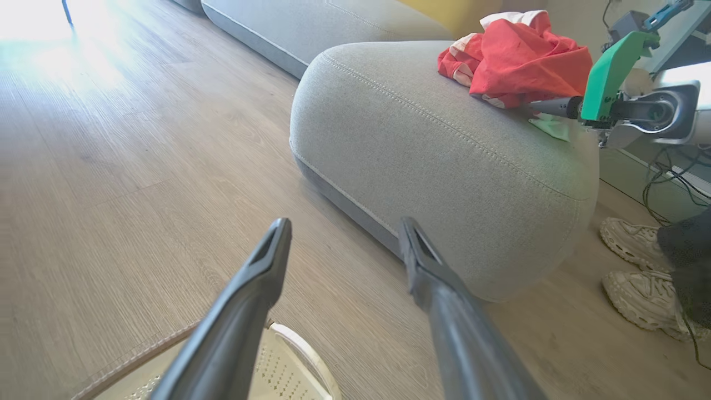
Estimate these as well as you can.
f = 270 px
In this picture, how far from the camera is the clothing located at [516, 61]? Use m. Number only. 0.394
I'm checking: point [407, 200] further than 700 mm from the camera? no
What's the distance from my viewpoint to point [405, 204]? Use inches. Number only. 18.8
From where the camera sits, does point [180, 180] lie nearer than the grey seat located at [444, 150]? no
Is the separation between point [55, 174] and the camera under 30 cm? no
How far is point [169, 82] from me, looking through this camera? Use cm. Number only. 89.0
